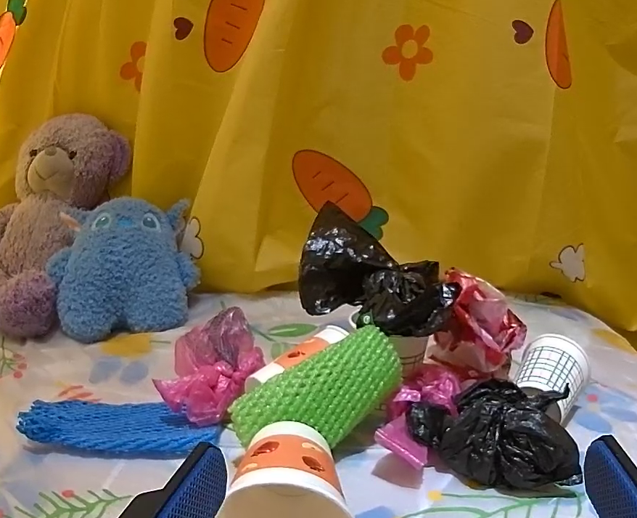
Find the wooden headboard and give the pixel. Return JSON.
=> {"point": null}
i need the depth for the checked paper cup
(in cm) Return JSON.
=> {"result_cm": 31.1}
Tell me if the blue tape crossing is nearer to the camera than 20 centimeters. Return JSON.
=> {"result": null}
Distance of point (503,83) from the lens? (in cm) Return JSON.
=> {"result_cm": 48.6}
Point (122,291) further away than point (616,174)? Return JSON.
=> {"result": false}
